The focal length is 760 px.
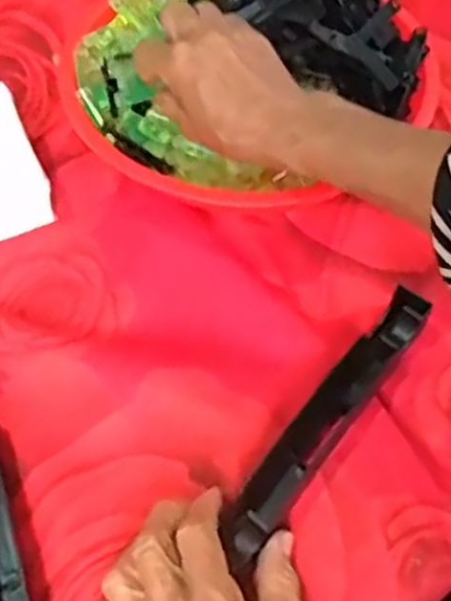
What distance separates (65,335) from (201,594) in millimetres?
185

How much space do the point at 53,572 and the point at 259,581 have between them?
0.106 m

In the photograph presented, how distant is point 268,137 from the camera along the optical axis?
0.412 metres

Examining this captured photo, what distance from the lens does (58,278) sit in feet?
1.646

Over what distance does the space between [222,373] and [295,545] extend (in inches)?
4.05

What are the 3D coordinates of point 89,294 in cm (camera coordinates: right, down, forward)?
(-8.6, -0.5, 49.3)

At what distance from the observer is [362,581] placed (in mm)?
402

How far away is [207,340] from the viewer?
18.50 inches

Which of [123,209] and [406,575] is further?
[123,209]

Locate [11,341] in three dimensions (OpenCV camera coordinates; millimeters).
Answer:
(-127, 23, 468)

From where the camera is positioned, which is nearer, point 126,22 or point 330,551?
point 330,551

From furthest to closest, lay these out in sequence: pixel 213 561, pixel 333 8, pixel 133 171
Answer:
pixel 333 8 → pixel 133 171 → pixel 213 561

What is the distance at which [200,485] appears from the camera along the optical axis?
0.433 meters

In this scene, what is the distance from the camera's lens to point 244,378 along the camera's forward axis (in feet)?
1.501

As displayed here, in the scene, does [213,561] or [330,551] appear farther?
[330,551]

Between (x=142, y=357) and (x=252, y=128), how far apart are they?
6.02 inches

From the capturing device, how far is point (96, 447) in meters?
0.443

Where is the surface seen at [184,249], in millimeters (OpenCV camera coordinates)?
(-27, -35, 501)

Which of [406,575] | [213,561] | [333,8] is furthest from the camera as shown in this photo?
[333,8]

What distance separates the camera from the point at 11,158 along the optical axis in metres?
0.488

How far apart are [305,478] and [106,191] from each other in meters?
0.243

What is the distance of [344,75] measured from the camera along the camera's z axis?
0.496m

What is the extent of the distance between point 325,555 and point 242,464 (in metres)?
0.064
